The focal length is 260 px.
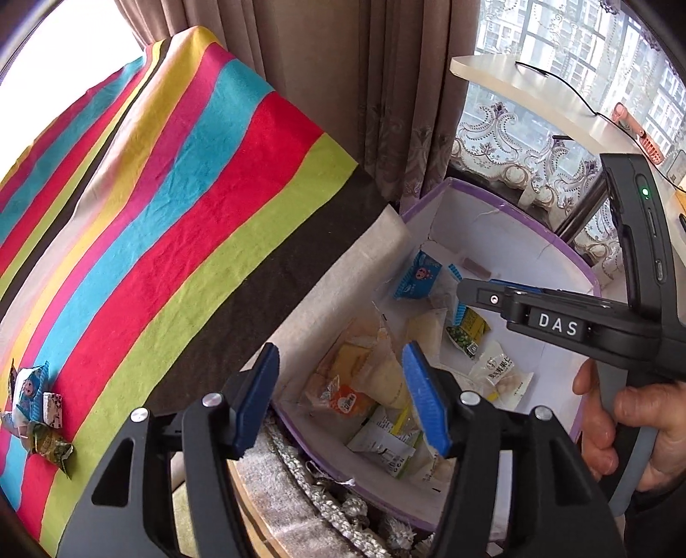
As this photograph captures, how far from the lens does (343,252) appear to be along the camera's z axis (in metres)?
0.193

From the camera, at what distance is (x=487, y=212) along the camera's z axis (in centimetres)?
28.0

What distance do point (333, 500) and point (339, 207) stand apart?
8.50 inches

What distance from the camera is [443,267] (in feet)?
0.985

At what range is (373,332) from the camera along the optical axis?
0.813 feet

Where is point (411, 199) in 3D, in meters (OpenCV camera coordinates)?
(0.224, -0.267, 0.801)

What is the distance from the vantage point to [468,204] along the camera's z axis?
0.939 ft

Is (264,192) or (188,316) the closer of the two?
(188,316)

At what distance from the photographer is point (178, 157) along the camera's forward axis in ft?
0.728

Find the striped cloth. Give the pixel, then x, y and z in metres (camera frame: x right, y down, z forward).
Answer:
(171, 205), at (-0.175, -0.079, 0.222)

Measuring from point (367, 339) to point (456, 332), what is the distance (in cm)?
11.4

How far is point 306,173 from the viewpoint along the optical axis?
22.1cm

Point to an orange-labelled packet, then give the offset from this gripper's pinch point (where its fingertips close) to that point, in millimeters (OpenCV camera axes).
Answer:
[349,401], offset (7, 69, 83)

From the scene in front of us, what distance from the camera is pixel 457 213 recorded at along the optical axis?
1.006 feet

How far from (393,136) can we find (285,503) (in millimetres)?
822

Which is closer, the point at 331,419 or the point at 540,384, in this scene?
the point at 331,419

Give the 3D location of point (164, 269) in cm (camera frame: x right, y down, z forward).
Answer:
(-15.1, -1.1, 18.8)

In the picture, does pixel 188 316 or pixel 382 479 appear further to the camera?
pixel 382 479

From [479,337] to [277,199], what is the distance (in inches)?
10.45
